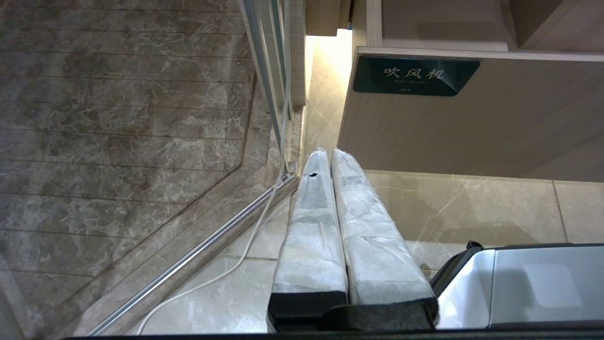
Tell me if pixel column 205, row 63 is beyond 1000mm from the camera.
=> no
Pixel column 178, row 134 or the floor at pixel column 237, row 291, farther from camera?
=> pixel column 178, row 134
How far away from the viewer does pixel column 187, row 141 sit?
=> 617mm
